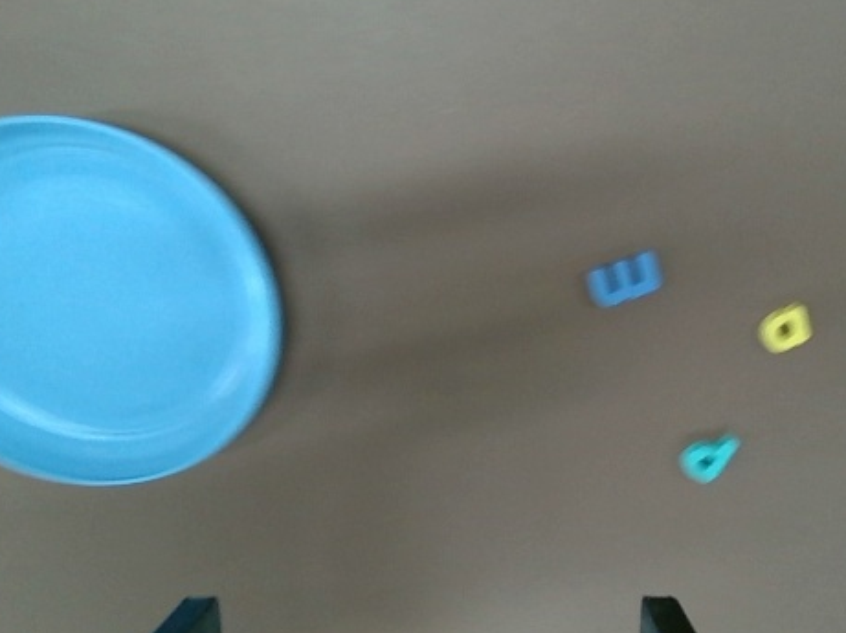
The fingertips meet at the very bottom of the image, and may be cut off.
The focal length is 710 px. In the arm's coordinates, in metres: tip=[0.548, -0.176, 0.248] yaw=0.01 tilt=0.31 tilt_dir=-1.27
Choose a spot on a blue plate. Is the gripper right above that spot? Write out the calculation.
Blue plate: pixel (87, 327)
Going straight down, the gripper lands at: (415, 285)
Error right in the image ≈ -0.179 m
Error up in the image ≈ -0.012 m
Image right, in the arm's axes = (cos(yaw), sin(yaw)) = (cos(0.01), sin(0.01)) = (1.000, 0.010)
Image up, in the arm's axes = (-sin(yaw), cos(yaw)) = (-0.010, 1.000)
Move = error right * image right + error up * image up = -0.179 * (1.000, 0.010) + (-0.012) * (-0.010, 1.000) = (-0.179, -0.014) m
Target = tip + move = (0.548, -0.176) + (-0.179, -0.014) = (0.369, -0.190) m
Length of the move = sqrt((-0.179)^2 + (-0.014)^2) = 0.180 m
Lined up (within 0.02 m)? 0.180 >= 0.02, so no
